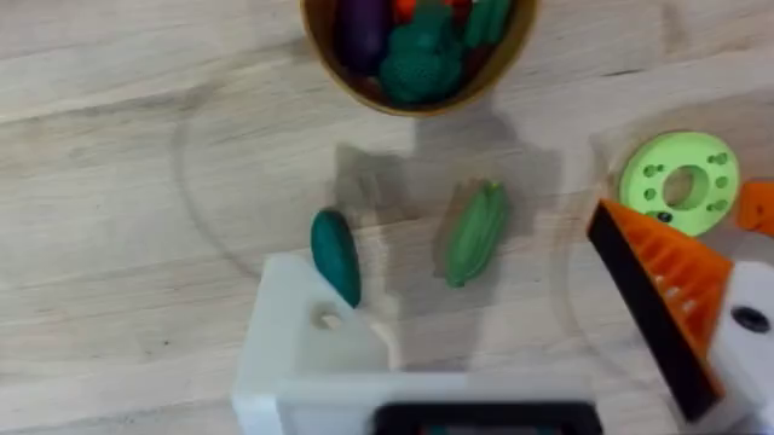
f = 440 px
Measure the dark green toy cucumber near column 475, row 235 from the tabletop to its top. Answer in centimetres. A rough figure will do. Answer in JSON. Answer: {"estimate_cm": 3}
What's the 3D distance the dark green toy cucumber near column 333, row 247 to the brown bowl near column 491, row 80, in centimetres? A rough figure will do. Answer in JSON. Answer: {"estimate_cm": 17}
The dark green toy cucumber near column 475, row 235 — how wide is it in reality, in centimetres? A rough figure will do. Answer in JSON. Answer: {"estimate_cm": 4}
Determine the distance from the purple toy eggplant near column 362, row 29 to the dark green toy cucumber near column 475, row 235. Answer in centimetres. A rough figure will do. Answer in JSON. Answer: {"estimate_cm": 18}
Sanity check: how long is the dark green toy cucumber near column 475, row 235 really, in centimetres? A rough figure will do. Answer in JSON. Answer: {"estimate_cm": 9}
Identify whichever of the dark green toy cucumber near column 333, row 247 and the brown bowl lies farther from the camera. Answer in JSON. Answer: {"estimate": "dark green toy cucumber"}
